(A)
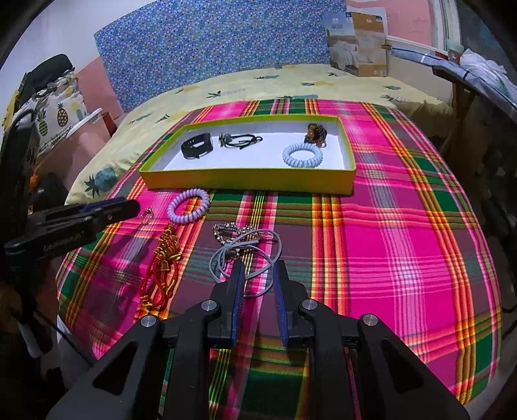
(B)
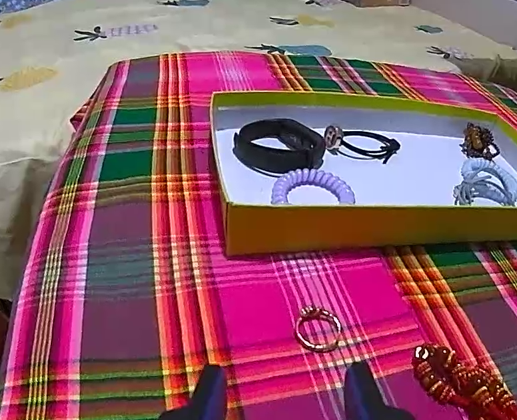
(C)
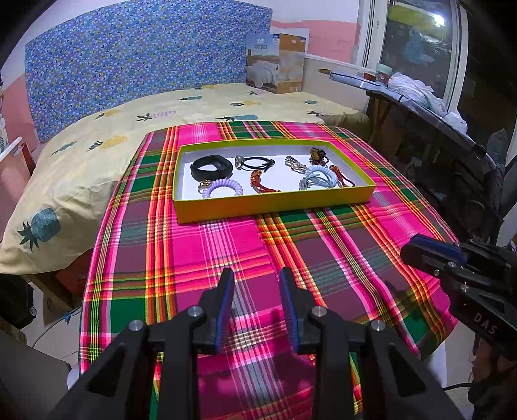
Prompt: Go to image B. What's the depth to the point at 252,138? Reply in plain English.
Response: Looking through the camera, the point at 252,138 is about 12.2 in away.

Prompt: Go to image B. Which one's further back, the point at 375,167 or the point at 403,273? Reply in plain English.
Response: Between the point at 375,167 and the point at 403,273, the object deeper in the scene is the point at 375,167.

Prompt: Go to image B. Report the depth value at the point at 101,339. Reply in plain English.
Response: By my estimate, the point at 101,339 is 6.6 in from the camera.

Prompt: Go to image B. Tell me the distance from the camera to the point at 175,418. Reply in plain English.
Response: The estimated depth of the point at 175,418 from the camera is 3.4 in.

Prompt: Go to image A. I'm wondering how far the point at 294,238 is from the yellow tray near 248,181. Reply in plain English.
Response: Going straight from the yellow tray near 248,181 to the point at 294,238 covers 3.2 in.

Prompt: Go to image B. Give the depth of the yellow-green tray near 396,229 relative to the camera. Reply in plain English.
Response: The distance from the camera to the yellow-green tray near 396,229 is 8.6 in.

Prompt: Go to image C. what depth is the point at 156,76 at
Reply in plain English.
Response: The point at 156,76 sits 38.0 in from the camera.

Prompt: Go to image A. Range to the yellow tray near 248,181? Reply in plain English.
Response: By my estimate, the yellow tray near 248,181 is 8.3 in from the camera.

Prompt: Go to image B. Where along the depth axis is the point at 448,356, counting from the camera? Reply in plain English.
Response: The camera is separated from the point at 448,356 by 6.4 in.

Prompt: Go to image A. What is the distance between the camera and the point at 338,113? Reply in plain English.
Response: In camera coordinates, the point at 338,113 has a depth of 13.8 in.

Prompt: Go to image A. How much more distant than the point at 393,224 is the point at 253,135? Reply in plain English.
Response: Seen from the camera, the point at 253,135 lies further off than the point at 393,224 by about 5.5 in.

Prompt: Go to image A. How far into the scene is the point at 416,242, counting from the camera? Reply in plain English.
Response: The camera is separated from the point at 416,242 by 5.8 in.

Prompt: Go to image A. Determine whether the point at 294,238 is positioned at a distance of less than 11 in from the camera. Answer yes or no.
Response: yes

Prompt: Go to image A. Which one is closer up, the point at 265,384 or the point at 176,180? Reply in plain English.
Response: Between the point at 176,180 and the point at 265,384, the nearer to the camera turns out to be the point at 265,384.

